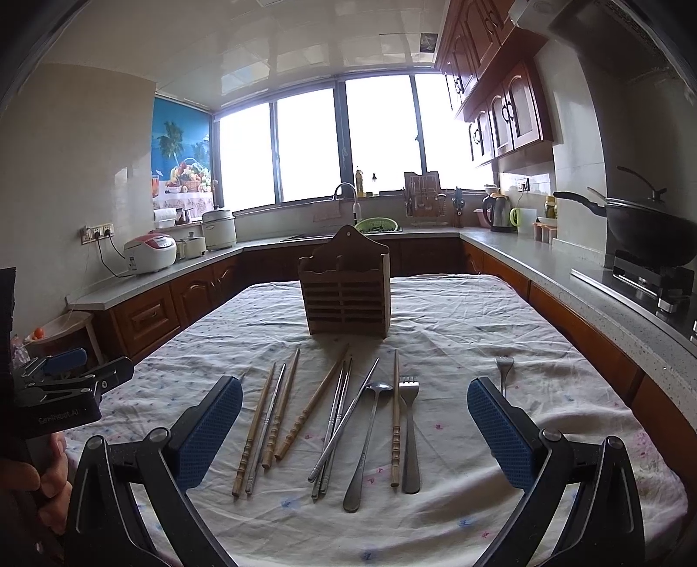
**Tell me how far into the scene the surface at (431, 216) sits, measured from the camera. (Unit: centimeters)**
182.0

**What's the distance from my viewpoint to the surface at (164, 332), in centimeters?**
104.8

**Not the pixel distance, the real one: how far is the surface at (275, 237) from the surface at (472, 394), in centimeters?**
229.6

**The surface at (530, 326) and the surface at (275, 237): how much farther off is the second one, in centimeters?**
179.2

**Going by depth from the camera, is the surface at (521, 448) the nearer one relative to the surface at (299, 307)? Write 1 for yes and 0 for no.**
1

